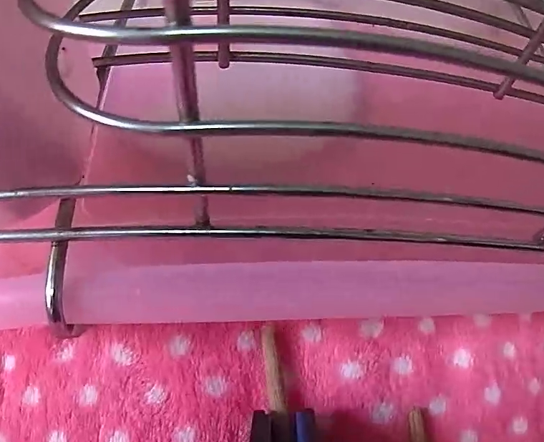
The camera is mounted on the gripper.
Input: What distance separates the wooden chopstick seen at column 275, row 380 from the camera? Roughly is fine. Don't use digits.
Output: Twelve centimetres
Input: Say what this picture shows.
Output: It shows a close view of a metal wire rack over a pink plastic tray, resting on a pink cloth with white dots.
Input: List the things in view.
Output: Wire rack, pink plastic tray, polka-dot cloth, wooden sticks, dark gripper part
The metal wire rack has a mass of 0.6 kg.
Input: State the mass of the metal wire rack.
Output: The metal wire rack has a mass of 0.6 kg.
Input: camera to the pink plastic drip tray seen at column 288, row 286 distance pls
Roughly is fine. Don't use digits.
Output: Eleven centimetres
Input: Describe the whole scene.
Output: A shiny metal wire rack sits over a pink plastic tray with a rounded rim. Below it is a fuzzy pink cloth with white polka dots. Two thin wooden sticks poke up at the bottom edge, near a dark piece that looks like part of a gripper.
Input: Please give distance of the wooden chopstick seen at column 275, row 380 from the pink plastic drip tray seen at column 288, row 286. Roughly is fine. Don't use digits.
Output: Three centimetres
